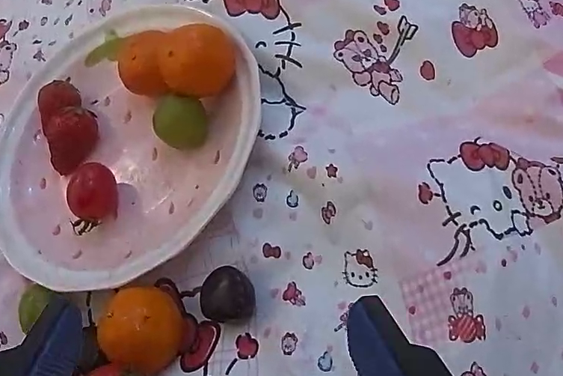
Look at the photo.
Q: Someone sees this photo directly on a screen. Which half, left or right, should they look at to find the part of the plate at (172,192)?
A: left
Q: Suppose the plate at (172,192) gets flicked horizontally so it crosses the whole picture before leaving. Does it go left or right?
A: right
